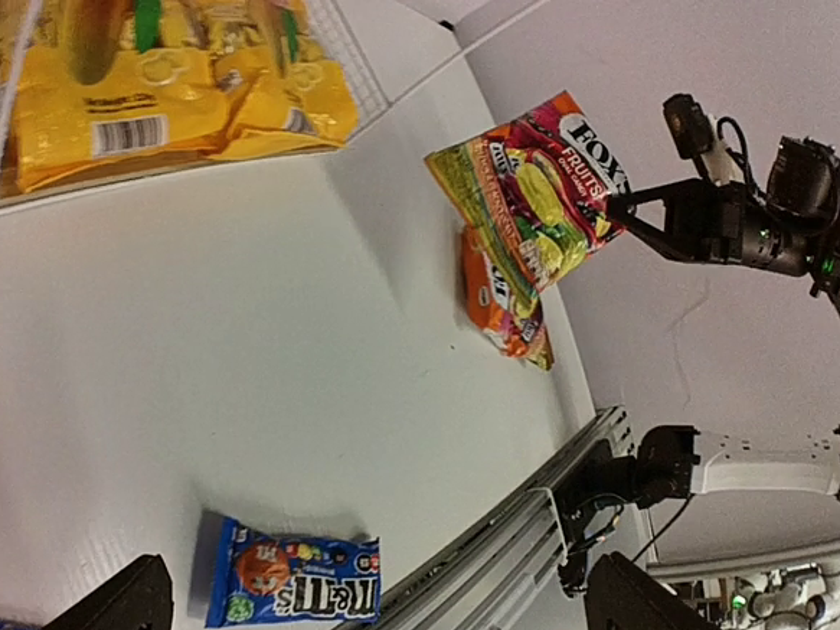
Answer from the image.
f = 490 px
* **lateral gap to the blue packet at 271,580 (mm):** left 62
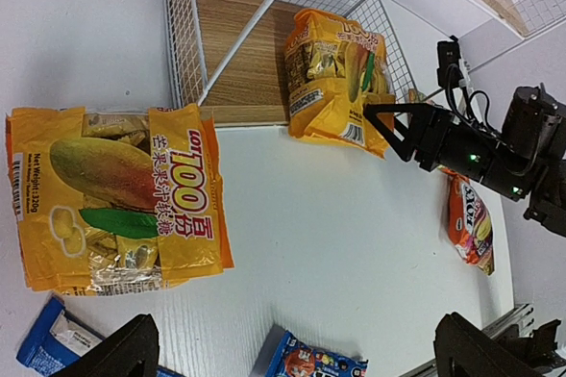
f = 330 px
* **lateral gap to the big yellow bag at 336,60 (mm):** right 41
